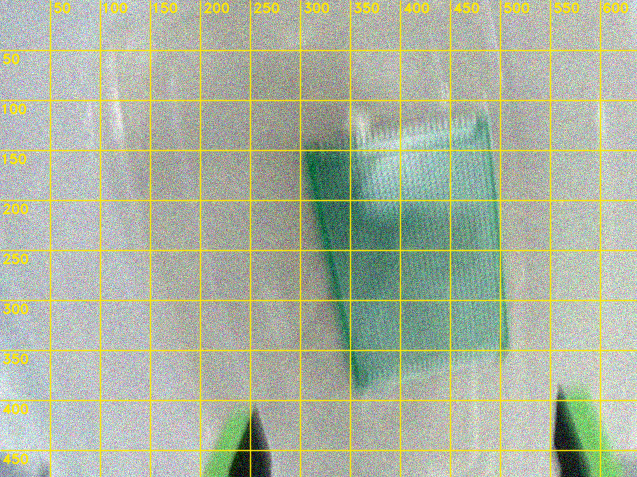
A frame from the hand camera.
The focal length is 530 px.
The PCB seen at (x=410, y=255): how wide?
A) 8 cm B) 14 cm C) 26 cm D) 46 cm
A)
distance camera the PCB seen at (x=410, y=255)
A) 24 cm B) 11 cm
A)
